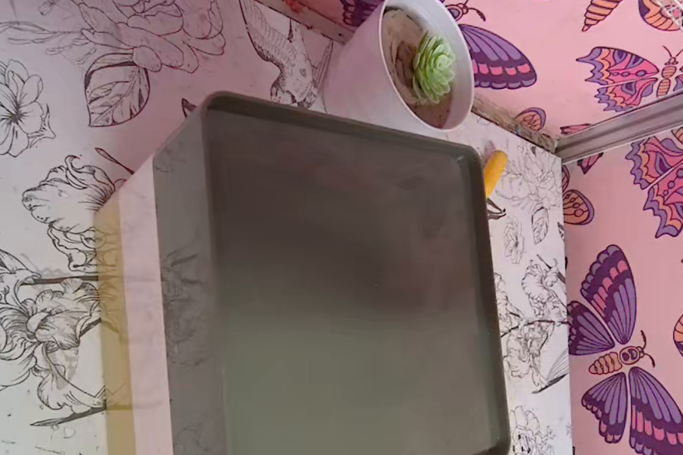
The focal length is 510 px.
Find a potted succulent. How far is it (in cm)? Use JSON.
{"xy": [399, 77], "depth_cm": 48.2}
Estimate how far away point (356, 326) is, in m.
0.272
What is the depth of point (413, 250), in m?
0.304
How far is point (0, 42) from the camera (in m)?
0.358
